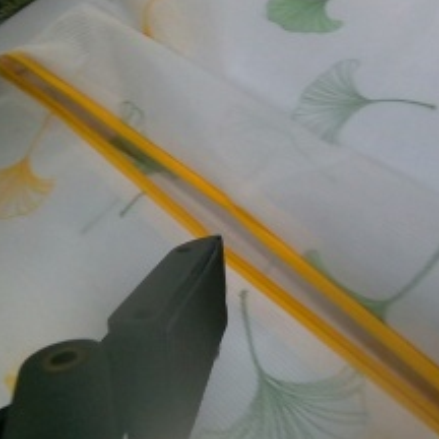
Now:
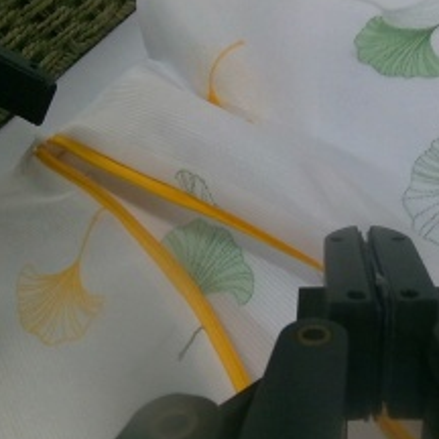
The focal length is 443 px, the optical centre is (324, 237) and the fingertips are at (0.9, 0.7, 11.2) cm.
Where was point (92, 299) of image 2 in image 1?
[43, 182]
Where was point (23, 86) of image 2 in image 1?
out of view
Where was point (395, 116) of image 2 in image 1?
[292, 59]
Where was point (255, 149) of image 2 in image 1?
[180, 77]
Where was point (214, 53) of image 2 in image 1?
out of view
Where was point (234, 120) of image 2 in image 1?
[164, 52]
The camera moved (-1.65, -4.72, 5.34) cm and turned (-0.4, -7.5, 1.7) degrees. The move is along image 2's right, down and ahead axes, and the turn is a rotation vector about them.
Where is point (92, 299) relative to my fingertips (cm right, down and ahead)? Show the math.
In image 1: (43, 182)
Lens distortion: small
Without the rotation = (43, 182) rotated by (0.4, 7.5, -1.7) degrees = (117, 190)
Disparity in y = 190 - 299 = -109 px
Pixels from centre = 190 - 237 = -47 px
Depth = (focal length * move down - pixels from centre * move ahead) / disparity = (443 * (-4.72) - (-47) * 5.34) / (-109) = (-2090.96 - (-250.98)) / (-109) = -1839.98 / (-109) = 16.9 cm
Right of the camera = (x - centre x) * depth / focal length = (92 - 324) * 16.9 / 443 = -8.9 cm
Down from the camera = (y - centre y) * depth / focal length = (299 - 237) * 16.9 / 443 = 2.4 cm
From the fingertips = (right, down, depth) - fingertips = (-8.9, 2.4, 16.9) - (0.9, 0.7, 11.2) = (-9.8, 1.7, 5.7) cm
Between the fingers? no
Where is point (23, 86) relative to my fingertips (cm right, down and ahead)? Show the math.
In image 1: out of view, so can't triangulate
Depth: about 17.9 cm
Right of the camera: about -12.3 cm
Down from the camera: about -6.2 cm
From the fingertips = (right, down, depth) - fingertips = (-12.3, -6.2, 17.9) - (0.9, 0.7, 11.2) = (-13.2, -6.9, 6.7) cm
Between the fingers? no
